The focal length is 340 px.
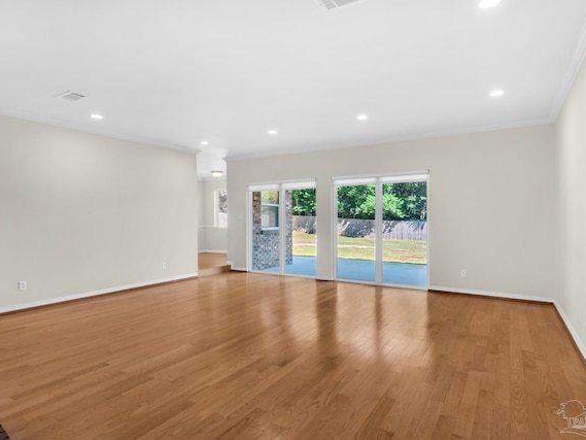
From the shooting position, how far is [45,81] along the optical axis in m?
3.64

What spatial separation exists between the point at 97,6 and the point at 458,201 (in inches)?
212

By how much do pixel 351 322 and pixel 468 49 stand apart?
3.10m

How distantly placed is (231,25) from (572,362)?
13.2ft

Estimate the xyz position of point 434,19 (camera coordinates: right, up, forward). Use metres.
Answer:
(1.05, 1.50, 2.53)

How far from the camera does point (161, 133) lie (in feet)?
19.0

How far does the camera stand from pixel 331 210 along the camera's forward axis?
22.7ft

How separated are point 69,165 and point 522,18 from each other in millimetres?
5856

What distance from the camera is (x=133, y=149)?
20.1ft

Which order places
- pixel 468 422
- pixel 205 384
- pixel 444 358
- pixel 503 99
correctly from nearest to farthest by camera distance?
pixel 468 422, pixel 205 384, pixel 444 358, pixel 503 99

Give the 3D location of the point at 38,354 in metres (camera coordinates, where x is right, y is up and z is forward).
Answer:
(-2.40, -1.27, 3.20)

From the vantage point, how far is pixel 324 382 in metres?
2.61

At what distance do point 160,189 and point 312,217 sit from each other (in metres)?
3.11

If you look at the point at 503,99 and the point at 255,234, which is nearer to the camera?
the point at 503,99

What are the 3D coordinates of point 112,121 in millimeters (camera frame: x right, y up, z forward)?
(-2707, 1486, 5094)

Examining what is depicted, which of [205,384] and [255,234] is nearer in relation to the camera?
[205,384]

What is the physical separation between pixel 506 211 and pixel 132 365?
543 cm

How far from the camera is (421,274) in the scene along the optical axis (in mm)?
6153

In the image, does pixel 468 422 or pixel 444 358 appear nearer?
pixel 468 422

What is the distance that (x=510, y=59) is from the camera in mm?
3169

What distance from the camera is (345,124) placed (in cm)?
530

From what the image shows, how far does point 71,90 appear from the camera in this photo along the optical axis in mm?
3875

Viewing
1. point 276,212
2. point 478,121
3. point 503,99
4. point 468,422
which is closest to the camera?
point 468,422
